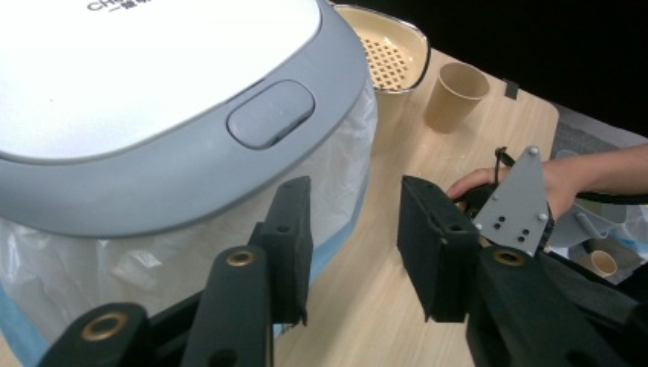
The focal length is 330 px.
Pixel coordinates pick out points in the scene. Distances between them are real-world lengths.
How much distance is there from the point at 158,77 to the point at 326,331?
0.916ft

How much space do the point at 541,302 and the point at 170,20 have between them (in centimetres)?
17.9

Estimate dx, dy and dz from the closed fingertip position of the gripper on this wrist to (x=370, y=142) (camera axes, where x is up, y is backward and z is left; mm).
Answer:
(29, -64, -15)

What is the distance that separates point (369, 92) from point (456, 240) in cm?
11.8

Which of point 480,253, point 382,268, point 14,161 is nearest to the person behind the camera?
point 480,253

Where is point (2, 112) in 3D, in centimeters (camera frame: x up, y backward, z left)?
(2.5, -11.7, 11.4)

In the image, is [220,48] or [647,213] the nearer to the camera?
[220,48]

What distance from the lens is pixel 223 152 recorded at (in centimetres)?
12.6

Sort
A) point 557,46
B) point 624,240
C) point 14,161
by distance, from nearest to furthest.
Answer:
1. point 14,161
2. point 624,240
3. point 557,46

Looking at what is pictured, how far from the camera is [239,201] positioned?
0.12 metres

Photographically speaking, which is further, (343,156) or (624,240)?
(624,240)

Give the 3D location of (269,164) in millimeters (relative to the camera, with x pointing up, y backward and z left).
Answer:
(8, -129, 21)

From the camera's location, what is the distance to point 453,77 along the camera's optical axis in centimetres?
47.0

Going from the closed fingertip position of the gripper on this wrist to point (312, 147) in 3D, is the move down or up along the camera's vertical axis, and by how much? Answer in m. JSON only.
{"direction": "up", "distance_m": 0.022}

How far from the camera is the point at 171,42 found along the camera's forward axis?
0.15m

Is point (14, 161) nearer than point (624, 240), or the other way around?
point (14, 161)

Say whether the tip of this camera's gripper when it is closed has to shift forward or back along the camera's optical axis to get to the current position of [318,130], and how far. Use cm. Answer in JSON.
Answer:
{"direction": "forward", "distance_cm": 2.8}

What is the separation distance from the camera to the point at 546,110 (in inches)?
22.31

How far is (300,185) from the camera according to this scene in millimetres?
106

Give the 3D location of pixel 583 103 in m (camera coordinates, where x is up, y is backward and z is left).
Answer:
(0.304, -1.239, -0.975)

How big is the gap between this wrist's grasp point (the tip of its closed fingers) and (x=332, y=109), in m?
0.06

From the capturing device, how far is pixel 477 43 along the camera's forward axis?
1187 millimetres

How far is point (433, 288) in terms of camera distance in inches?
3.09

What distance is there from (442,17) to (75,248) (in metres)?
1.30

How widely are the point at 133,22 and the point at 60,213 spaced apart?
96 mm

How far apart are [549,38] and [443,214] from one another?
1355mm

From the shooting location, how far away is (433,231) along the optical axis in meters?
0.08
